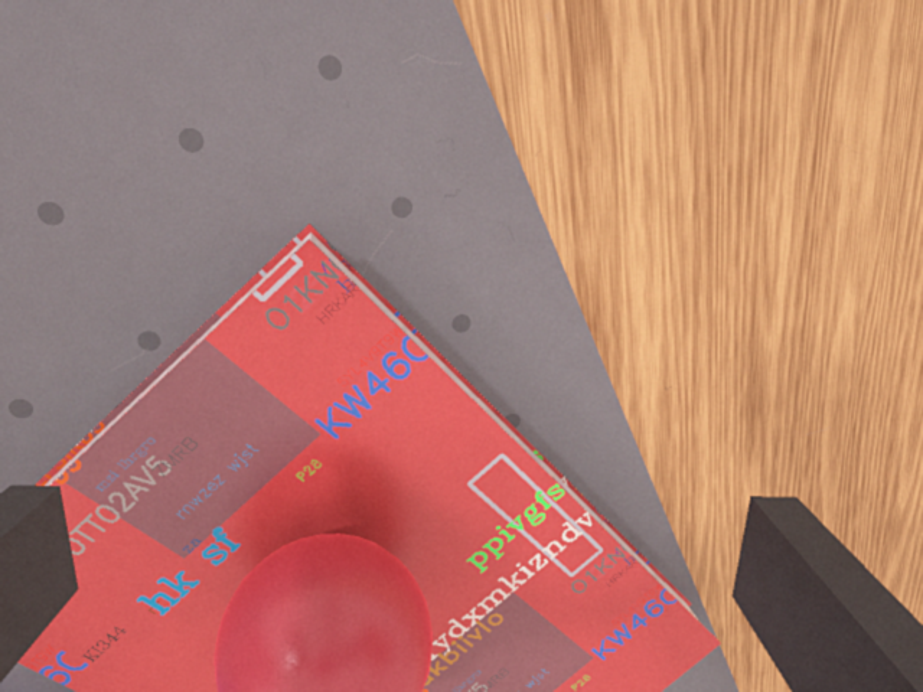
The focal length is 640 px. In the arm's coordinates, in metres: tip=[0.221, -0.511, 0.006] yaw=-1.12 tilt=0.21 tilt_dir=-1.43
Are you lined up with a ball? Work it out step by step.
Ball: at (325, 622)
Where the gripper would land: (368, 353)
Offset right in the image ≈ -0.015 m
Offset up in the image ≈ -0.048 m
Image right, in the arm's axes = (cos(yaw), sin(yaw)) = (cos(-1.12), sin(-1.12)) = (0.436, -0.900)
Image up, in the arm's axes = (-sin(yaw), cos(yaw)) = (0.900, 0.436)
Move = offset right × image right + offset up × image up = -0.015 × (0.436, -0.900) + (-0.048) × (0.900, 0.436) = (-0.050, -0.007) m
Goal = tip + move = (0.221, -0.511) + (-0.050, -0.007) = (0.171, -0.518) m
Distance to move = √((-0.050)² + (-0.007)²) = 0.050 m
Lined up (within 0.02 m)? 0.050 ≥ 0.02, so no
